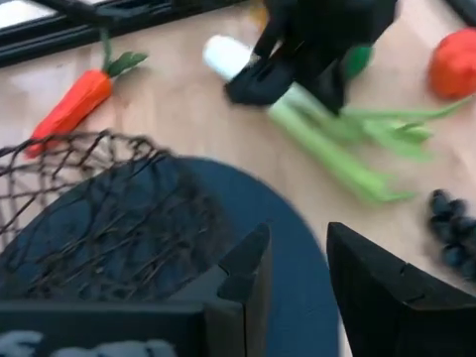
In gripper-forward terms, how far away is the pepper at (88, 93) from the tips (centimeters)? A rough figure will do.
It's 33 cm.
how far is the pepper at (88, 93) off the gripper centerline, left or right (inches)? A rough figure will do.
Approximately 10 in to the left.
